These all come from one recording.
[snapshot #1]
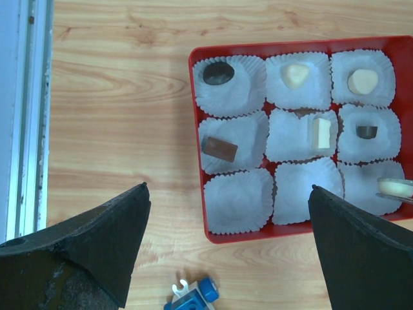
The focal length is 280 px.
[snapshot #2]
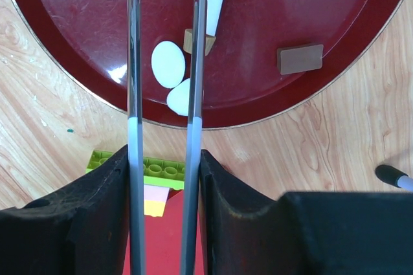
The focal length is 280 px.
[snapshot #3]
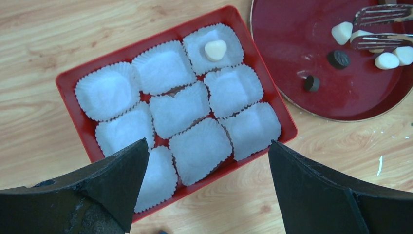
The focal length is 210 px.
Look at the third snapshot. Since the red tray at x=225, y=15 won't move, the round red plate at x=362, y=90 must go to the left in the image to meet it.
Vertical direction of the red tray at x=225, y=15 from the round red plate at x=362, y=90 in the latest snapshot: up
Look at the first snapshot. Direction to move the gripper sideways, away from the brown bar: right.
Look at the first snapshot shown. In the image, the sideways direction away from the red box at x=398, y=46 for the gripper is left.
